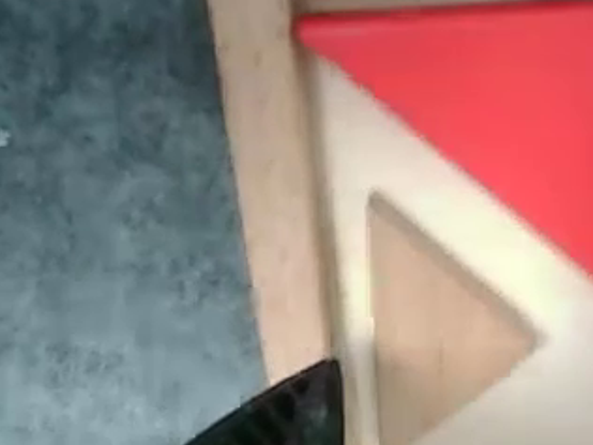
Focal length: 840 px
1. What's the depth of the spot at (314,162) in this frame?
12.6 cm
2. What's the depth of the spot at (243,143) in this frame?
12.2 cm
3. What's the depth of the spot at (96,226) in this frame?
14.0 cm
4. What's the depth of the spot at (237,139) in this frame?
12.2 cm
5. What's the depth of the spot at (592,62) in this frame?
10.7 cm
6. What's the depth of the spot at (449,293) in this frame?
13.4 cm
